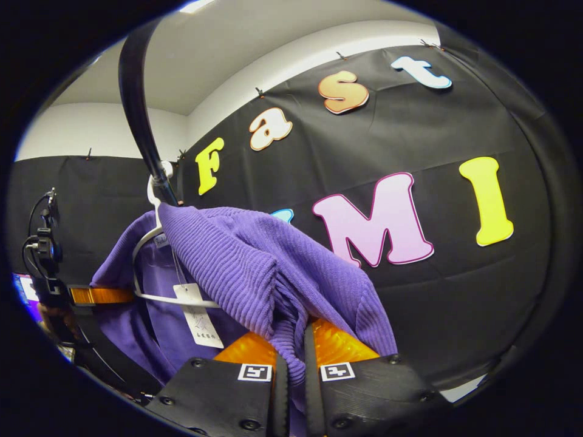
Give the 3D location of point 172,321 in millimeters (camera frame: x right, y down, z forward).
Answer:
(-139, 135, 165)

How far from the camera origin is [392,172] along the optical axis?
50.3cm

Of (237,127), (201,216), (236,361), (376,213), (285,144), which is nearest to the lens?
(236,361)

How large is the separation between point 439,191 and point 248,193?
705mm

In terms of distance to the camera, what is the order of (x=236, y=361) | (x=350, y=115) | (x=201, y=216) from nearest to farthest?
(x=236, y=361), (x=201, y=216), (x=350, y=115)

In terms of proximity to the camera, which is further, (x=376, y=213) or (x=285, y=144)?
(x=285, y=144)

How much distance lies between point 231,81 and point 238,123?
1.256 metres

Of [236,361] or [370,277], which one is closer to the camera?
[236,361]

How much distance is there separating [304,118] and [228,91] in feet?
4.672

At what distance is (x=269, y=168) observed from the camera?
0.751m

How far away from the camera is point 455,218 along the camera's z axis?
0.401 m

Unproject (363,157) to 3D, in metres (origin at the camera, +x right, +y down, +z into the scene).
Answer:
(0.224, -0.217, 0.553)

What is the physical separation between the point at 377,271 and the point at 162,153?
2084mm

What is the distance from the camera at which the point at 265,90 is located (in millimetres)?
843

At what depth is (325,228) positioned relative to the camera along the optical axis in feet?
1.966

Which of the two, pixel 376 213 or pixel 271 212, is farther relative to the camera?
pixel 271 212

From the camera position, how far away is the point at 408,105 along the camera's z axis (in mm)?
463

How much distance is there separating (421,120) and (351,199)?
393 mm

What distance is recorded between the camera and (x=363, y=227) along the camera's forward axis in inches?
20.92

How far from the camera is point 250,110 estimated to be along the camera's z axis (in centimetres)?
85.9

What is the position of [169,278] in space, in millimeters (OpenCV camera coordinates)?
(-143, 78, 185)

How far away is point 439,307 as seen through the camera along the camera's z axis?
1.291 feet

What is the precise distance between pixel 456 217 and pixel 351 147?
408mm
